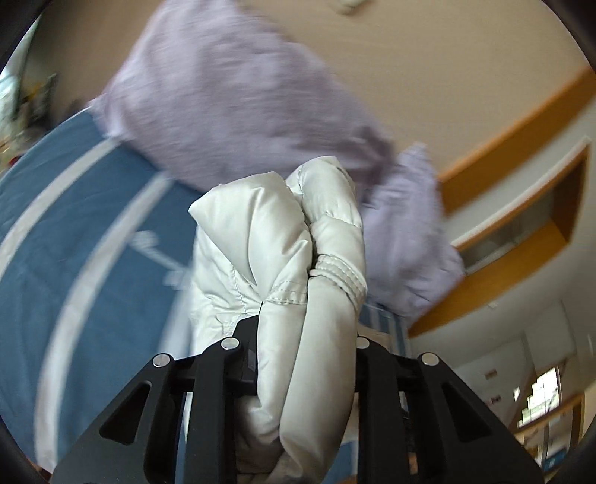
1. Estimate how far from the lens the point at <339, 275> is. Report lengths in mm. Leave out the unit.
90
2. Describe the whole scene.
In a bedroom-like space, a black two-fingered gripper pinches a puffy off-white garment in the foreground. Behind it is a bed with a blue cover with white stripes and pale purple pillows, against a beige surface edged with orange-brown wood. White walls and more wooden trim are visible on the right, and some small clutter sits at the far left edge.
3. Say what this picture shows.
A black gripper holds up a bunched, off-white padded garment in front of a bed with pale purple pillows.
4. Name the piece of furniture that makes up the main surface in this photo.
A bed with a blue and white striped cover
5. Report the depth value at the point at <276, 238>. Report lengths in mm. Leave out the unit.
94
6. what is distance of pixel <272, 267> to the camera
Report lengths in mm. Leave out the unit.
92
